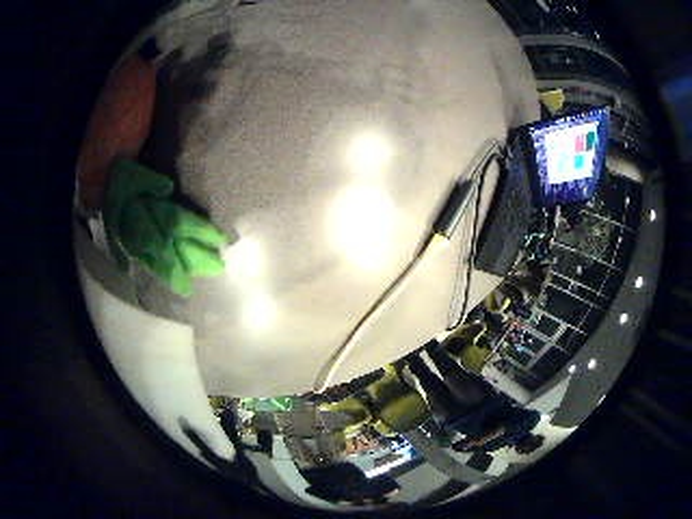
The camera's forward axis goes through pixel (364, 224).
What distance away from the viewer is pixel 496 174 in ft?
0.671

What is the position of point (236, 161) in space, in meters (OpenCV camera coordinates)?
(-0.073, -0.031, 0.071)

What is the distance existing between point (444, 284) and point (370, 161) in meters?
0.189

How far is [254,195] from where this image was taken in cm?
8.0

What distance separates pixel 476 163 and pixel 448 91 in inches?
3.63

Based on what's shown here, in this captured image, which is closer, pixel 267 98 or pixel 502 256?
pixel 267 98

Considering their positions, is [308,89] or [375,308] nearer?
[308,89]

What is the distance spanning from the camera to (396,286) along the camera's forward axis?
14.8cm

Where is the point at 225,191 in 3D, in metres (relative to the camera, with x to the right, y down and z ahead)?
(-0.080, -0.014, 0.072)

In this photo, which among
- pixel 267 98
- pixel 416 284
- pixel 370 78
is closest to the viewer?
pixel 267 98

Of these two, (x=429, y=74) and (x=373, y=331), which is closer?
(x=429, y=74)

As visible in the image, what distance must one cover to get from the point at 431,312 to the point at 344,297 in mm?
155

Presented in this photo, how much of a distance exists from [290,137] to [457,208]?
0.491 ft

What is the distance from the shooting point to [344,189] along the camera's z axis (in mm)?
106

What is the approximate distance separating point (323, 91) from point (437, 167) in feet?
0.372

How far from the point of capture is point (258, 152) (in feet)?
0.249

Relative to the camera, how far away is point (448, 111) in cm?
13.2

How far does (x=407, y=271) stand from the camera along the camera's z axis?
0.153 meters

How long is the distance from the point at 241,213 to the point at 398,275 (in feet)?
0.458

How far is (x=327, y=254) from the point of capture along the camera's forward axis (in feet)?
0.363

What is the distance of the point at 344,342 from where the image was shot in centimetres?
14.3

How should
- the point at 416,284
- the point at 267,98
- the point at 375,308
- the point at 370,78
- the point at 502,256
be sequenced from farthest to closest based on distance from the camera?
the point at 502,256 > the point at 416,284 > the point at 375,308 > the point at 370,78 > the point at 267,98

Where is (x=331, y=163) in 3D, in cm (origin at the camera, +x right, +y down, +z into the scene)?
(-2.3, -3.3, 9.7)
